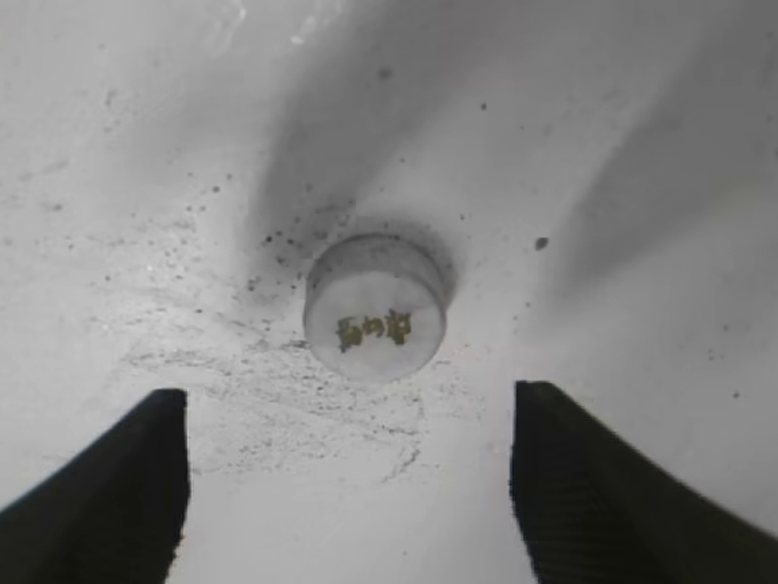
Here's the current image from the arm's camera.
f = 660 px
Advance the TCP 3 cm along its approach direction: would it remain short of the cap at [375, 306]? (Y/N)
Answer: N
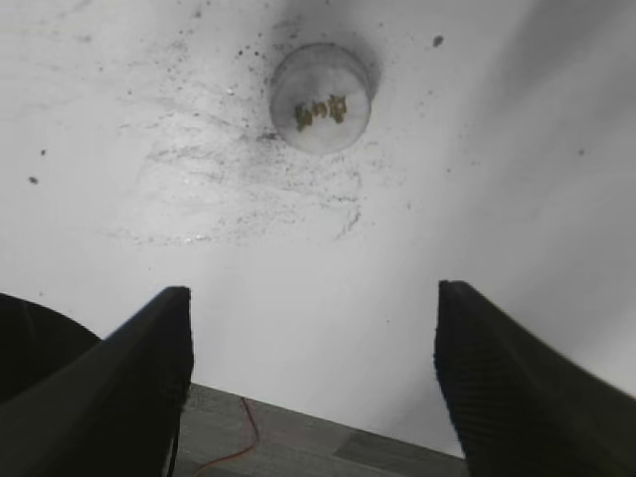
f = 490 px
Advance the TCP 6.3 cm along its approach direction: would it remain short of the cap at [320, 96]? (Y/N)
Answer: N
